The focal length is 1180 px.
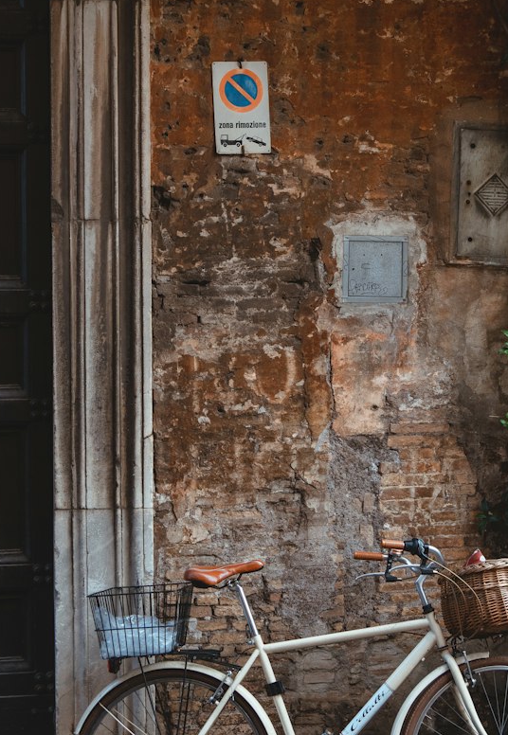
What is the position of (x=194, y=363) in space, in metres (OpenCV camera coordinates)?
(-0.23, -0.02, 4.73)

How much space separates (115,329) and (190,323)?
11.9 inches

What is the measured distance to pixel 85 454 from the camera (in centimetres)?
461

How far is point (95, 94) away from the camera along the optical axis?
15.0 ft

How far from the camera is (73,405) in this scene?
4.61m

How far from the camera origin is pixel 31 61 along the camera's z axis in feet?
15.4

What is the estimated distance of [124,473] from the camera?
462 cm

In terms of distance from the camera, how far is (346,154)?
15.7 ft

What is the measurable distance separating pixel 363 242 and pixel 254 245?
17.6 inches

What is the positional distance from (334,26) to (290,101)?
1.18ft

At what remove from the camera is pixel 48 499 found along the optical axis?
15.6 feet

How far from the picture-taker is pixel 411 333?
4854 millimetres

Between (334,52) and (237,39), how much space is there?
395 millimetres

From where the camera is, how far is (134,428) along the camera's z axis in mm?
4629

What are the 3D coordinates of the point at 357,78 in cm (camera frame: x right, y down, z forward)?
(42, -118, 476)

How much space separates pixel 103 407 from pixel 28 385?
0.33 metres

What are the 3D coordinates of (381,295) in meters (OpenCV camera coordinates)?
(0.52, -0.30, 4.82)

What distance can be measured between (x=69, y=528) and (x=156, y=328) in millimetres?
841
